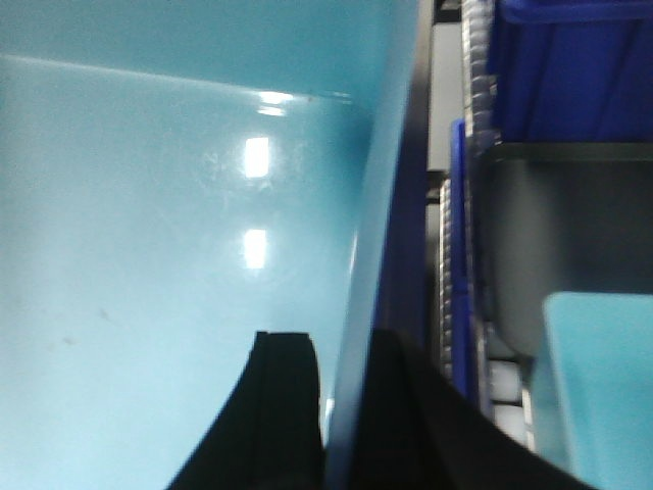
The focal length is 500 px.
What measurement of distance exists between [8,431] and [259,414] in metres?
0.171

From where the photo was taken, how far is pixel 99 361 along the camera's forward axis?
0.214 m

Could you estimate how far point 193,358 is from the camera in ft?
0.708

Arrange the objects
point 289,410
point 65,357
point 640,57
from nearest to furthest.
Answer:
point 289,410, point 65,357, point 640,57

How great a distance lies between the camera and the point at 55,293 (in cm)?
22.6

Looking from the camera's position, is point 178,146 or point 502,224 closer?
point 178,146

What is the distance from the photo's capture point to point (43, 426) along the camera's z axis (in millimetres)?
205

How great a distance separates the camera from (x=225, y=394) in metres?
0.211

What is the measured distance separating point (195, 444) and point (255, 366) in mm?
136

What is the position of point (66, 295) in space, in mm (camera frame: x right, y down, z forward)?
(-115, 30, 225)

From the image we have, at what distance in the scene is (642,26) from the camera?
40.9cm

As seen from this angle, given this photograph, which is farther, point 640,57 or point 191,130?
point 640,57

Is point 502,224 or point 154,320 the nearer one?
point 154,320

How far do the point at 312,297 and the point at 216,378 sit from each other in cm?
5.2

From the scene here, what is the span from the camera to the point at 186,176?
0.235 m

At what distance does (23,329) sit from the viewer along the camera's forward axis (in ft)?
0.723

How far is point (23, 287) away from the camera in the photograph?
8.90 inches

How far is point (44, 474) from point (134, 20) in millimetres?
192

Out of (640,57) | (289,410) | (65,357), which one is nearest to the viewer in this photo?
(289,410)

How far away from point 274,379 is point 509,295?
38.9cm

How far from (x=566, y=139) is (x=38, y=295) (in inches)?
19.53

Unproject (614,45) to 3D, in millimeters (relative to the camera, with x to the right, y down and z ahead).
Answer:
(245, -155, 431)

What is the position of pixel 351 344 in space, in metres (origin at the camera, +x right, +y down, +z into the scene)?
(0.005, 0.022, 0.093)
